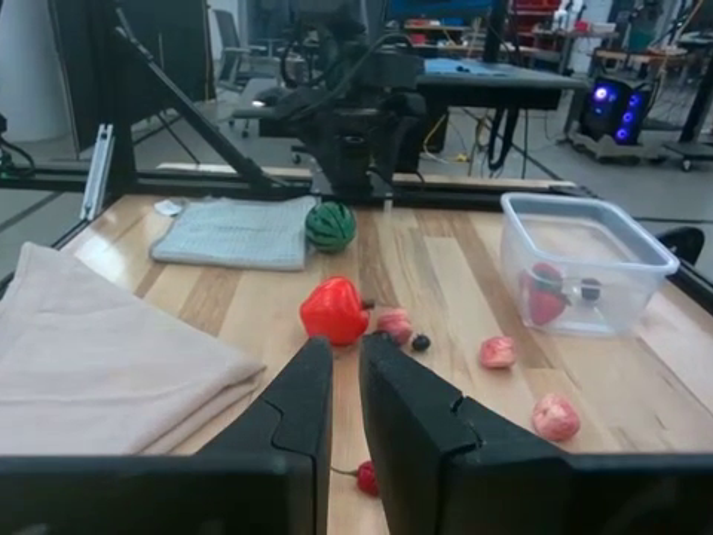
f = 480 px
How far back from the lens is the cloth near (83, 376) in cm? Round it.

37 centimeters

what in-plane offset gets the end effector aligned with the cloth near (83, 376) in the wrist cam view
Report lengths in cm. Round it.

18 centimeters left / 15 centimeters down

